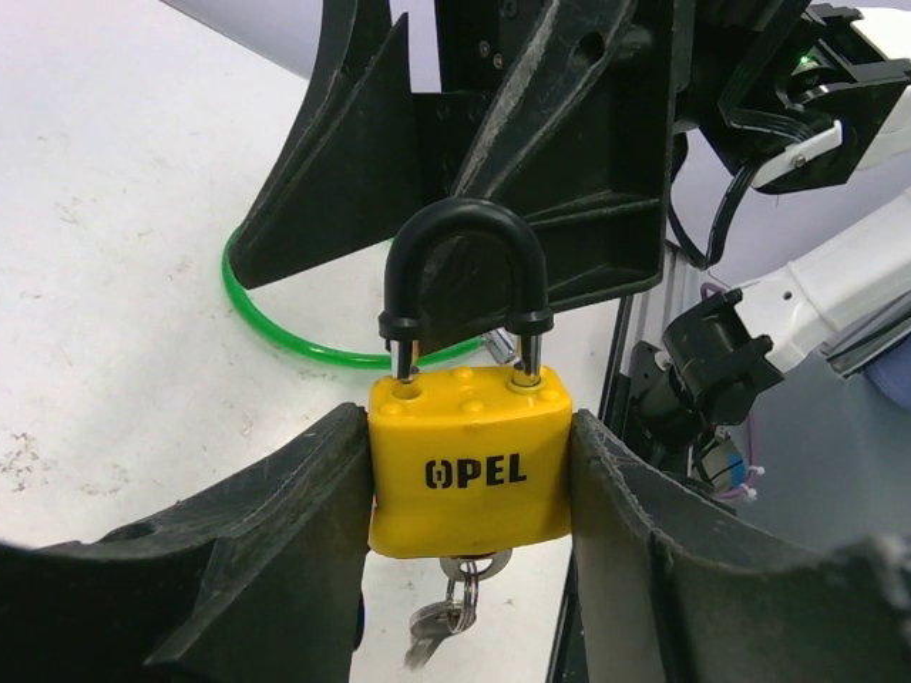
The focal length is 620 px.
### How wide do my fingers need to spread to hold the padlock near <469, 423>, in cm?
Around 4 cm across.

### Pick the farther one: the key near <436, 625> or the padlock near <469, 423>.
The key is deeper.

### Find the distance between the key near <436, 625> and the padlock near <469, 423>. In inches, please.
Roughly 3 in in a straight line.

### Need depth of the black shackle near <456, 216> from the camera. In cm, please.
Maybe 12 cm.

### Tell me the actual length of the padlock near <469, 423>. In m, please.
Maybe 0.08 m.

